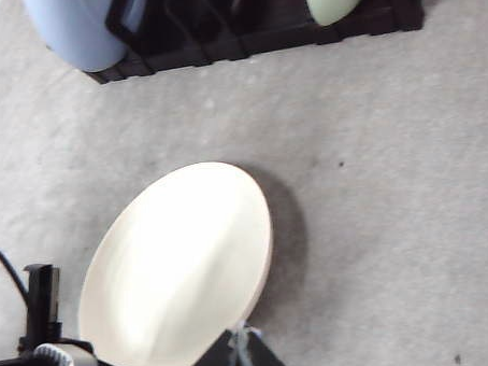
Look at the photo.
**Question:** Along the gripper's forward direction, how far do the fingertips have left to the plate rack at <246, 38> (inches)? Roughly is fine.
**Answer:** Roughly 15 inches ahead of the tips.

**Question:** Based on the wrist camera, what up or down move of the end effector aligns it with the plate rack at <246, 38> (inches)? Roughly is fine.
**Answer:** Offset is 4 inches up.

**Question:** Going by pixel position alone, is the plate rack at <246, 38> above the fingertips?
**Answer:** Yes.

